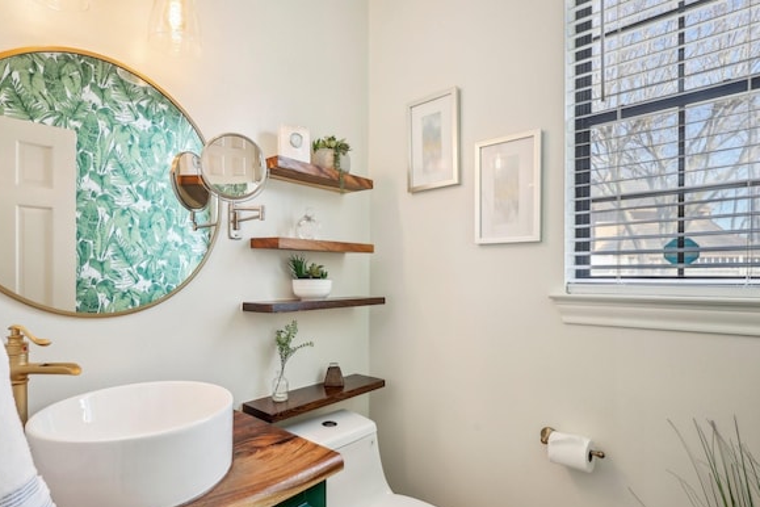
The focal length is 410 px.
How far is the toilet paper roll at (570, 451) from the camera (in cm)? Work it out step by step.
Opposite edges: (546, 449), (593, 464)
Physical size ≈ 15.1 cm
Apparent size = √((593 - 546)² + (464 - 449)²) = 49 px
Depth = focal length · physical size / apparent size = 410 · 15.1 / 49 = 126.3 cm
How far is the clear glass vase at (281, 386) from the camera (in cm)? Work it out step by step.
Opposite edges: (281, 370), (279, 402)
Physical size ≈ 11.3 cm
Apparent size = √((281 - 279)² + (402 - 370)²) = 32 px
Depth = focal length · physical size / apparent size = 410 · 11.3 / 32 = 144.8 cm
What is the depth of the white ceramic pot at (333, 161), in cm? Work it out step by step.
Opposite edges: (312, 156), (350, 163)
Physical size ≈ 15.2 cm
Apparent size = √((350 - 312)² + (163 - 156)²) = 39 px
Depth = focal length · physical size / apparent size = 410 · 15.2 / 39 = 159.8 cm
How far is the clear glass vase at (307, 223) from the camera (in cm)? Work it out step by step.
Opposite edges: (308, 207), (308, 239)
Physical size ≈ 12.3 cm
Apparent size = 239 - 207 = 32 px
Depth = focal length · physical size / apparent size = 410 · 12.3 / 32 = 157.6 cm
